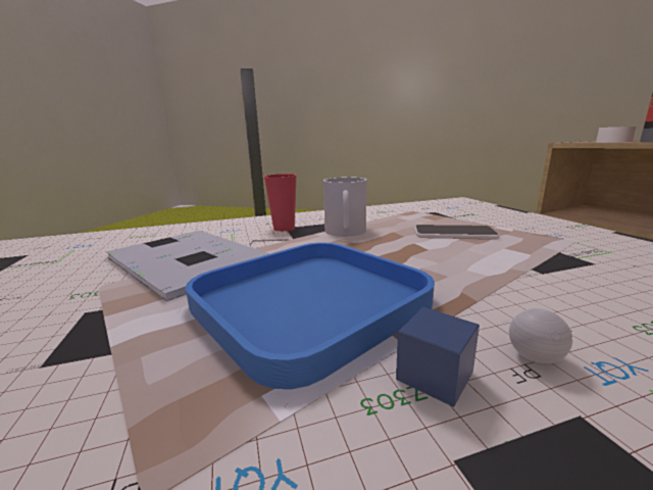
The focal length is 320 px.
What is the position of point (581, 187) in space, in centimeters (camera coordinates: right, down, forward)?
(107.0, -24.2, 134.0)

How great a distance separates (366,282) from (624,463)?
0.868 feet

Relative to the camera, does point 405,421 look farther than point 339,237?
No

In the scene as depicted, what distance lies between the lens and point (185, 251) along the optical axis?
516mm

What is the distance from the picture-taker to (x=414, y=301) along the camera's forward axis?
311 millimetres

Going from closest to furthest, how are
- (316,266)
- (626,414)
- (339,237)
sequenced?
(626,414) → (316,266) → (339,237)

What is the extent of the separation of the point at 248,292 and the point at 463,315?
244 millimetres

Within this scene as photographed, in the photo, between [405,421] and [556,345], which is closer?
[405,421]

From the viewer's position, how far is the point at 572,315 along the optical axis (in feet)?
1.058

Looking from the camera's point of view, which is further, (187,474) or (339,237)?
(339,237)

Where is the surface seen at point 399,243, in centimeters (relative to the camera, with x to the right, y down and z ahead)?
(12.8, -0.3, 55.8)

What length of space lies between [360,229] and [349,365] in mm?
378

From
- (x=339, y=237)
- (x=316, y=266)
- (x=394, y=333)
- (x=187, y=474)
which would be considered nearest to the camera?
(x=187, y=474)

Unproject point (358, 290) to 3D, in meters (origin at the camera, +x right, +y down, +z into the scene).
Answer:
(0.039, 0.054, 0.382)

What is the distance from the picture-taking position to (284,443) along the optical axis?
0.643 ft

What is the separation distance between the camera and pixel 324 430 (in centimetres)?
20.4

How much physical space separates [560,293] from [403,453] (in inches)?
11.68

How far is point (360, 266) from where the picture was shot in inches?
17.56

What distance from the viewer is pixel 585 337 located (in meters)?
0.288

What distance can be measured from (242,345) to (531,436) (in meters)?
0.201

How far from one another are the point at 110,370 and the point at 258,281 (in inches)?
7.29

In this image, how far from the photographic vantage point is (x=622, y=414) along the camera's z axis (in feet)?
0.683

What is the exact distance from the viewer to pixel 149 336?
309mm
